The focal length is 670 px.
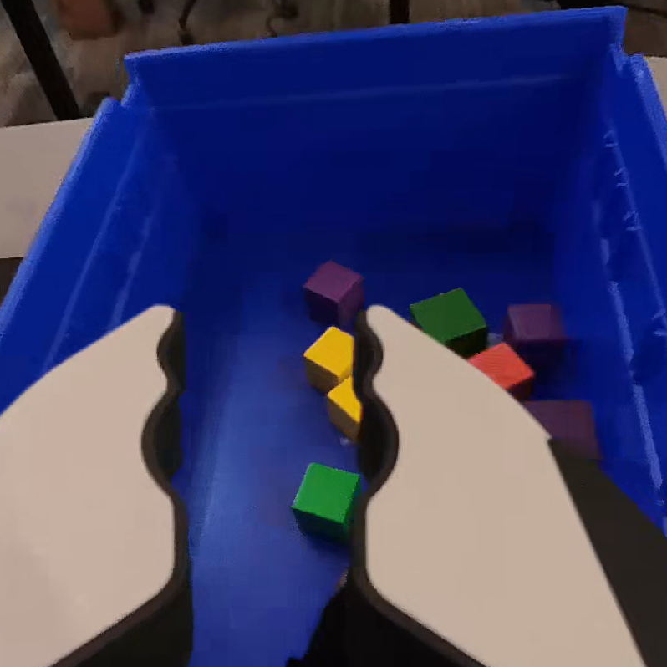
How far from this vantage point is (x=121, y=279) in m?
0.282

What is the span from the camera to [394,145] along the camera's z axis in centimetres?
33.0

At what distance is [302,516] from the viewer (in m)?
0.245

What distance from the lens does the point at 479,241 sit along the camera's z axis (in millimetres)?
352

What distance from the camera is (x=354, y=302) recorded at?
31.9 cm

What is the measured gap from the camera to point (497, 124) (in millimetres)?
320
